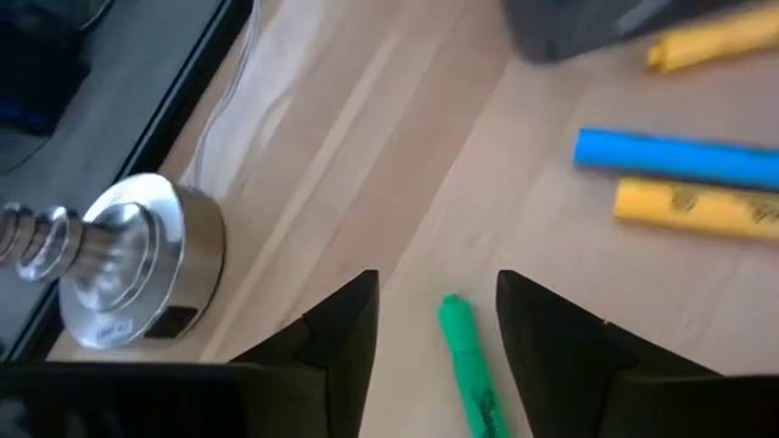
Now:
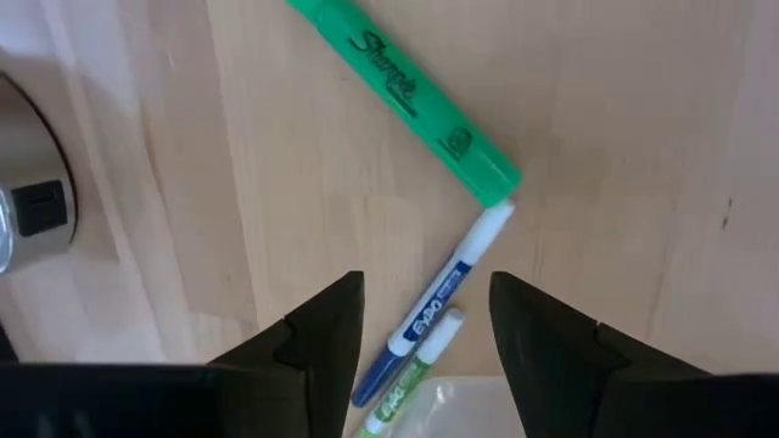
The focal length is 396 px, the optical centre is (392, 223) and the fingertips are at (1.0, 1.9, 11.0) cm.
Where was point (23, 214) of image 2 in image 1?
[160, 323]
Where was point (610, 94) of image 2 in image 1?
out of view
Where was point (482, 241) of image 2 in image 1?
out of view
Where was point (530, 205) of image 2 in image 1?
out of view
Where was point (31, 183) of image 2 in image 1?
[182, 305]
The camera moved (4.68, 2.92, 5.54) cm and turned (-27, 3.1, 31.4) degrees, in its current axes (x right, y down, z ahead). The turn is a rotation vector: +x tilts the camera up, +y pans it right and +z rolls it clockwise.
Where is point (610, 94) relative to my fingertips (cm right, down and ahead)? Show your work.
In image 1: out of view, so can't triangulate
Depth ≈ 13.5 cm
Right of the camera = (x - centre x) * depth / focal length = (610 - 392) * 13.5 / 396 = 7.4 cm
Down from the camera = (y - centre y) * depth / focal length = (94 - 223) * 13.5 / 396 = -4.4 cm
From the fingertips = (right, down, depth) - fingertips = (7.4, -4.4, 13.5) - (1.0, 1.9, 11.0) = (6.4, -6.3, 2.5) cm
Is that point where the fingertips would close? no
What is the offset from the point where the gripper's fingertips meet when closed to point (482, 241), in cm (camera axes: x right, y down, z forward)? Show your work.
In image 1: out of view, so can't triangulate
Depth ≈ 15.7 cm
Right of the camera = (x - centre x) * depth / focal length = (482 - 392) * 15.7 / 396 = 3.6 cm
Down from the camera = (y - centre y) * depth / focal length = (241 - 223) * 15.7 / 396 = 0.7 cm
From the fingertips = (right, down, depth) - fingertips = (3.6, 0.7, 15.7) - (1.0, 1.9, 11.0) = (2.6, -1.2, 4.7) cm
Is that point where the fingertips would close? no
